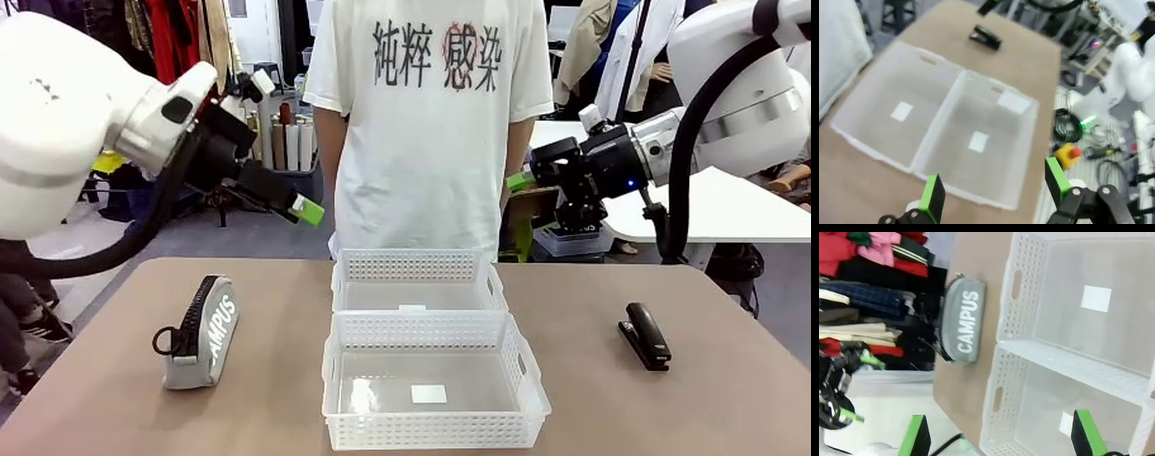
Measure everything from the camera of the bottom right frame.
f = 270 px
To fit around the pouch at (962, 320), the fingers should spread 10.4 centimeters.
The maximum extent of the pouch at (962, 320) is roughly 20.4 centimeters.
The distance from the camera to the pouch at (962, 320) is 65.0 centimeters.
